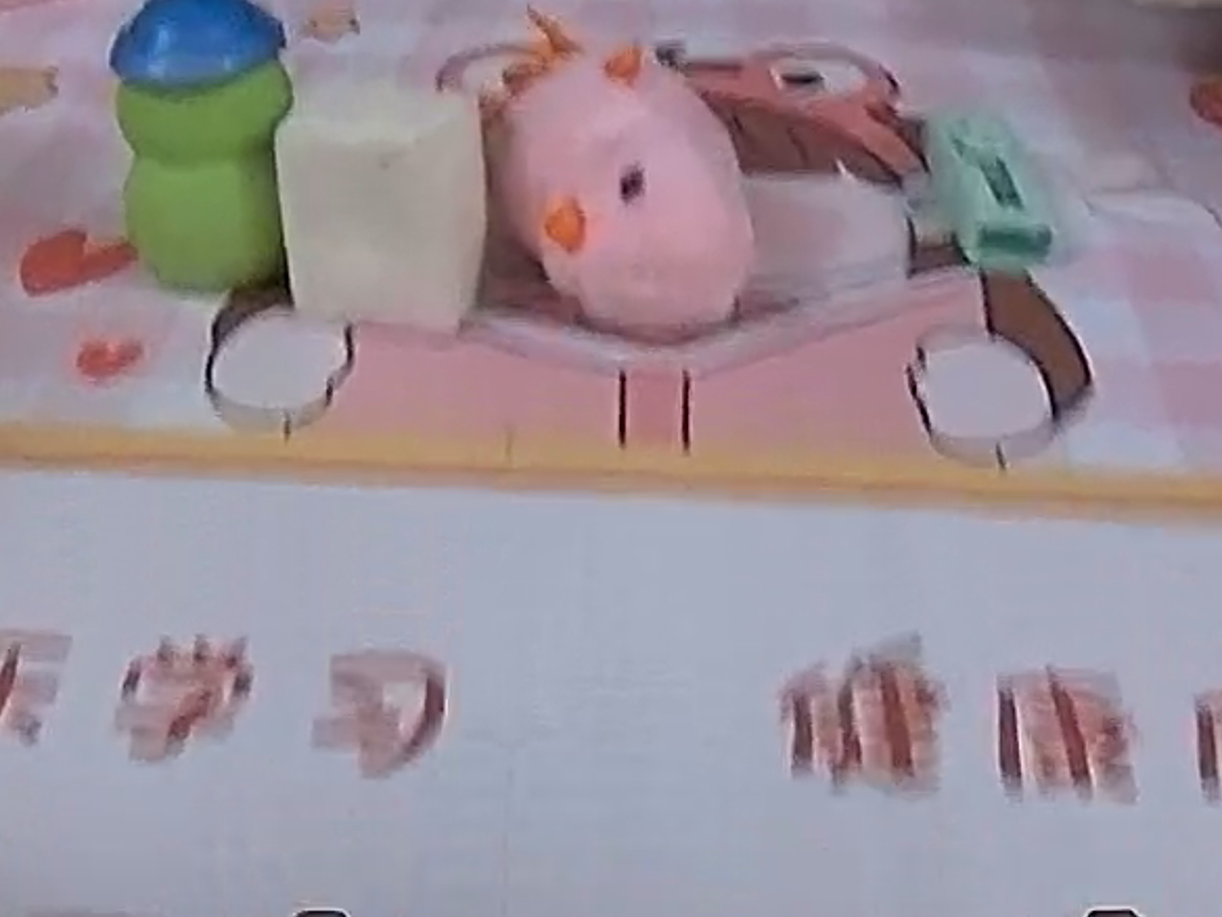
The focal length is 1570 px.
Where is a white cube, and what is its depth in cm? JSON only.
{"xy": [381, 208], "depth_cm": 34.0}
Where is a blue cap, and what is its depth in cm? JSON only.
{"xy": [197, 34], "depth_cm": 33.0}
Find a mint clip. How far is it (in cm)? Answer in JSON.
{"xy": [988, 187], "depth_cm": 39.6}
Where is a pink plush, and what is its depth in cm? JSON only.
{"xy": [632, 208], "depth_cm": 34.1}
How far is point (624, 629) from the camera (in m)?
0.293
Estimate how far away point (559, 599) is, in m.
0.298
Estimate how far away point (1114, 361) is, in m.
0.367
